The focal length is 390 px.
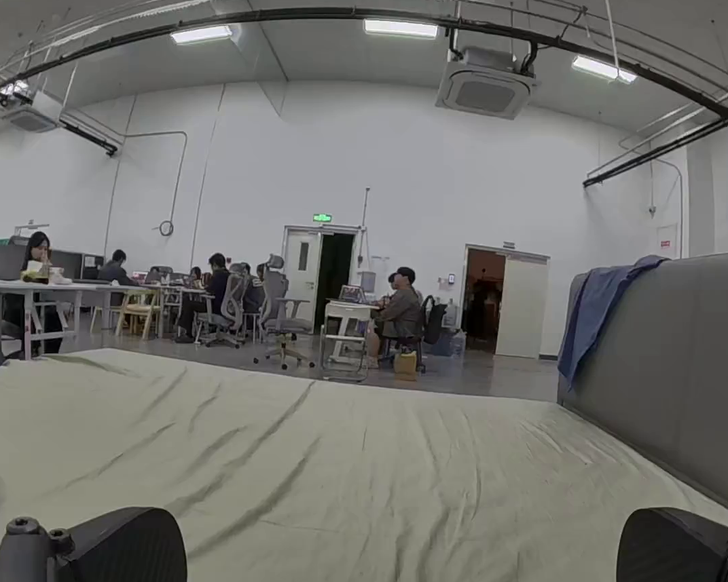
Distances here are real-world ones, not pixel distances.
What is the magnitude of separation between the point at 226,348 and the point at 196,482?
14.564ft

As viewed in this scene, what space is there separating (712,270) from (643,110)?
7.818m

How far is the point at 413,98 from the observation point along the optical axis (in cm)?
728.2

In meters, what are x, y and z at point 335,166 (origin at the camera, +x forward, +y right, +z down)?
(7.368, -0.587, -2.447)

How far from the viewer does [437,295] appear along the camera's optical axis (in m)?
7.182

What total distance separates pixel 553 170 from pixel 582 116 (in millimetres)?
1515

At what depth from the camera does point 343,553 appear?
40.1 centimetres

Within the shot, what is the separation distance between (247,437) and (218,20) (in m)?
4.597

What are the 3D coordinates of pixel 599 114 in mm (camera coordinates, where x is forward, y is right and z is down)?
(6521, 4744, -3811)

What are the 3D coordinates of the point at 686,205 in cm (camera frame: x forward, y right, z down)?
(561.1, 613.5, -187.1)

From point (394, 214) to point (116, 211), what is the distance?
20.558 feet

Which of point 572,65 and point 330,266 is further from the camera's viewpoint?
point 330,266

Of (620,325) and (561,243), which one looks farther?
(561,243)

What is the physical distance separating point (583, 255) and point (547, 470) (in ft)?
24.848

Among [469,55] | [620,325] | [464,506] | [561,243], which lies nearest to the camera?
[464,506]

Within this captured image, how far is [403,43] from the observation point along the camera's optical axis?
5.861 metres

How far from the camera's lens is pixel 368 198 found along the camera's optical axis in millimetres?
7311

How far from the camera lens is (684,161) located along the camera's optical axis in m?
5.625

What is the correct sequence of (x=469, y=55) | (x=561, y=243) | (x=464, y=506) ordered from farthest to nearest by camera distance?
(x=561, y=243) → (x=469, y=55) → (x=464, y=506)

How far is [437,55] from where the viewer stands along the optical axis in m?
6.058

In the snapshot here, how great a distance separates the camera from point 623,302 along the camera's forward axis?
3.053ft

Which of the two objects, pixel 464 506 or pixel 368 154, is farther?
pixel 368 154

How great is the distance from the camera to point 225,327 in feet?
16.376
